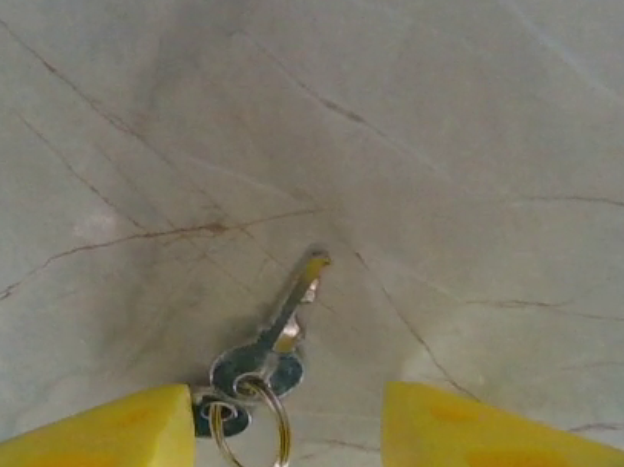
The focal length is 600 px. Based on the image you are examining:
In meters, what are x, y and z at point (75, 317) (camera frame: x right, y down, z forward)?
(-0.036, 0.013, 0.091)

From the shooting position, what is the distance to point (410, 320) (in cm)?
8.7

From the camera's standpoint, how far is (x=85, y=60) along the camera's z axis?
67 mm

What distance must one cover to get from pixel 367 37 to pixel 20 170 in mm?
48

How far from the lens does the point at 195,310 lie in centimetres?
8.9

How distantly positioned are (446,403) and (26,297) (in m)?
0.063

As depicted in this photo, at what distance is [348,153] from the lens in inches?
2.84

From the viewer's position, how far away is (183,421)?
88 mm

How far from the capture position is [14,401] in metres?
0.104

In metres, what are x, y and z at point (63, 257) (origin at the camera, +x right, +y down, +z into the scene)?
(-0.036, 0.004, 0.085)

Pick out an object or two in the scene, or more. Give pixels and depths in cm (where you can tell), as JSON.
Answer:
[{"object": "key", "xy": [293, 316], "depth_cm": 8.8}, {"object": "marble table", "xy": [482, 48], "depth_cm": 6.4}, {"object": "split ring", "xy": [259, 427]}]

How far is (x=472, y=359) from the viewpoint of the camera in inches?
3.57

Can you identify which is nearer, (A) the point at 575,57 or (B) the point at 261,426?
(A) the point at 575,57

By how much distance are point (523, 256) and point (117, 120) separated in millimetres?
54

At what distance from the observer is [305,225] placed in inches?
3.10

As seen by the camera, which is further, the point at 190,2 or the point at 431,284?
the point at 431,284
